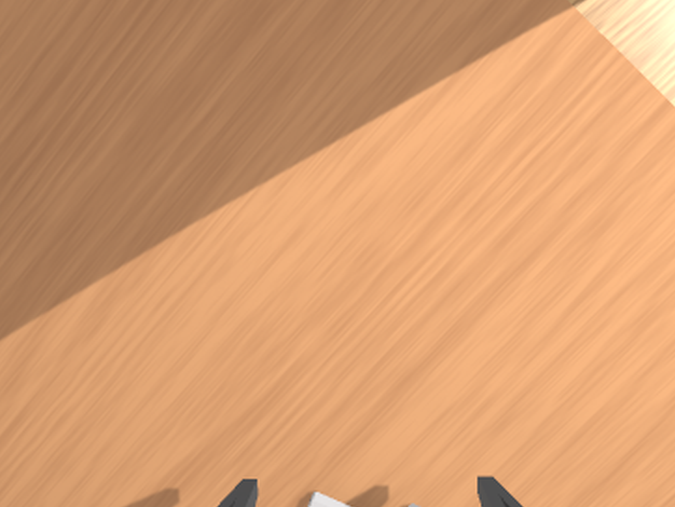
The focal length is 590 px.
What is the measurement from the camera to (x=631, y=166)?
0.625ft

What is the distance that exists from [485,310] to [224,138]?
106mm

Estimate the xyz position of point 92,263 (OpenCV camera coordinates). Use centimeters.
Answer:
(-8.6, 0.4, 20.7)

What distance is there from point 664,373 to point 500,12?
13.4cm

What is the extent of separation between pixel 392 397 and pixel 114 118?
0.135 meters

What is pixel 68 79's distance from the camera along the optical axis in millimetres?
200

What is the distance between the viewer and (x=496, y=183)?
194 millimetres

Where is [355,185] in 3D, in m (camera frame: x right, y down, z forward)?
(0.006, -0.023, 0.198)

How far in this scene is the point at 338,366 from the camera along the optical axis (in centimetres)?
20.6

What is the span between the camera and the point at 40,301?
21.1cm

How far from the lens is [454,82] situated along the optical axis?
19.1 cm

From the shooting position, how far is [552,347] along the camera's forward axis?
0.200m

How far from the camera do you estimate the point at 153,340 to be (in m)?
0.210

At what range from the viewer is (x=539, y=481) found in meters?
0.206

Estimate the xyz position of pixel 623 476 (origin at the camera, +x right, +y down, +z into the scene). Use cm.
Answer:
(10.3, 8.0, 20.4)
